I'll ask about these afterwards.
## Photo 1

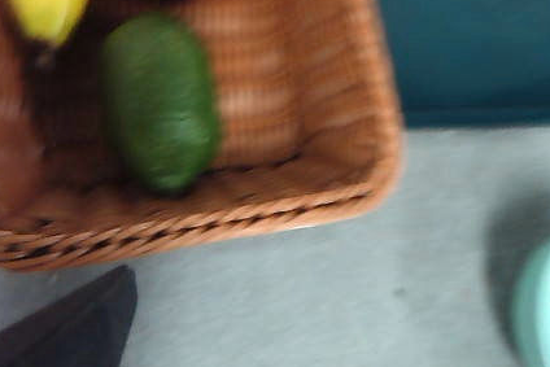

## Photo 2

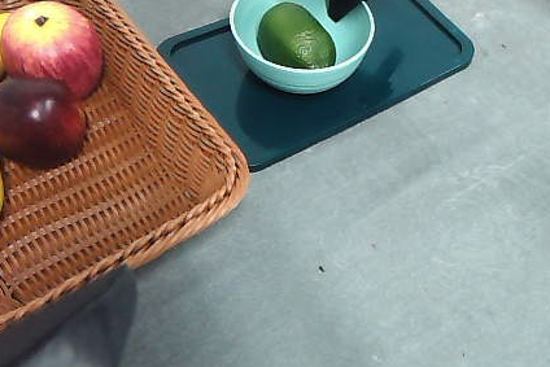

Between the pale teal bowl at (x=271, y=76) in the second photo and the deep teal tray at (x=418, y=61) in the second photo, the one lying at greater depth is the deep teal tray.
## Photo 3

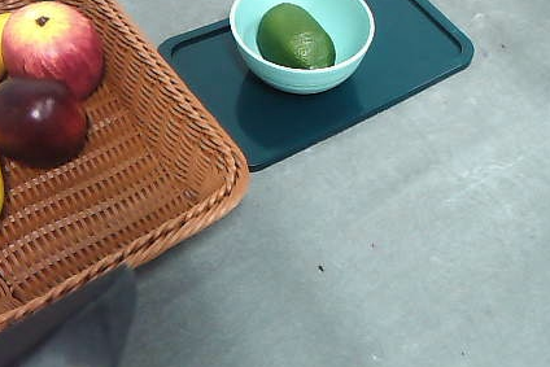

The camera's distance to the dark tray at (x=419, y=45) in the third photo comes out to 57 centimeters.
